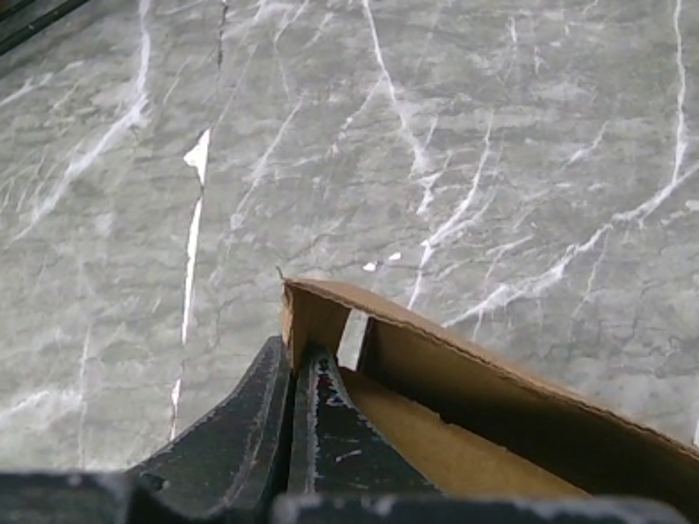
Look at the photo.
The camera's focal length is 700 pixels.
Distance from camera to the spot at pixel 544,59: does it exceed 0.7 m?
Nope
